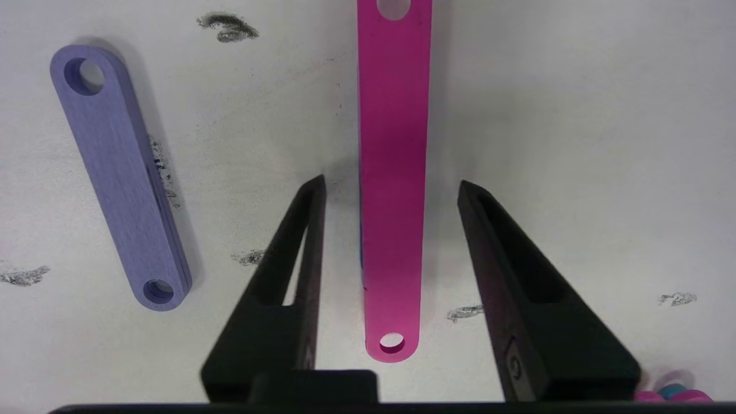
Measured in 3D, the distance from the purple bar seen at (117, 172) to the pink bar seen at (394, 172) is 0.085 m.
Along the camera's viewing axis, the purple bar seen at (117, 172) is 0.114 m out.
The camera depth at the pink bar seen at (394, 172) is 0.112 m.
From the viewpoint of this photo, the spot at (48, 47) is 0.110 m away.
The distance from the spot at (80, 160) to the spot at (48, 47) is 0.034 m.
